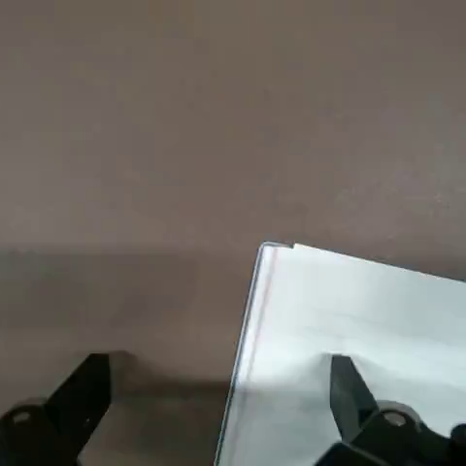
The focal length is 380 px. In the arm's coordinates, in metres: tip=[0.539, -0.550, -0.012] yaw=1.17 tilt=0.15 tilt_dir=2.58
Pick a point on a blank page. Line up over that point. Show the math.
Blank page: pixel (449, 349)
Spot straight below the gripper: (222, 360)
Gap right in the image ≈ 0.085 m
Gap up in the image ≈ 0.009 m
Image right, in the arm's axes = (cos(yaw), sin(yaw)) = (cos(1.17), sin(1.17)) = (0.390, 0.921)
Image up, in the arm's axes = (-sin(yaw), cos(yaw)) = (-0.921, 0.390)
Move = gap right · image right + gap up · image up = 0.085 · (0.390, 0.921) + 0.009 · (-0.921, 0.390) = (0.025, 0.082) m
Goal = tip + move = (0.539, -0.550) + (0.025, 0.082) = (0.564, -0.468) m
Distance to move = √(0.025² + 0.082²) = 0.086 m
Lined up already (within 0.02 m)? 0.086 ≥ 0.02, so no
